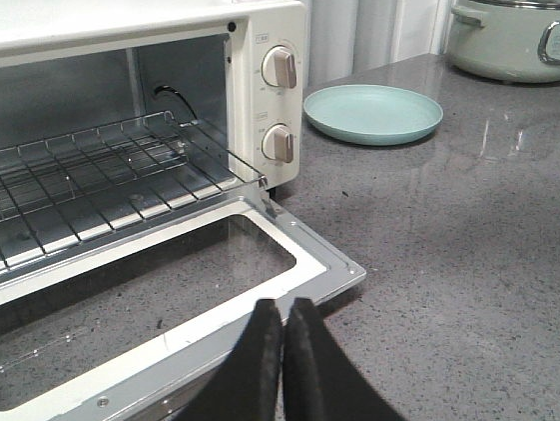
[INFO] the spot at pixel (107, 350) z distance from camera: 0.361 m
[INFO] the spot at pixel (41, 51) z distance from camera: 0.314 m
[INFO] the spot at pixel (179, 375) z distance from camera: 0.301 m
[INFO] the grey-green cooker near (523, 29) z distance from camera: 0.786 m
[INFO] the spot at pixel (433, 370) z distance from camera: 0.346 m
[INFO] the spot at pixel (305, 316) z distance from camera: 0.101 m
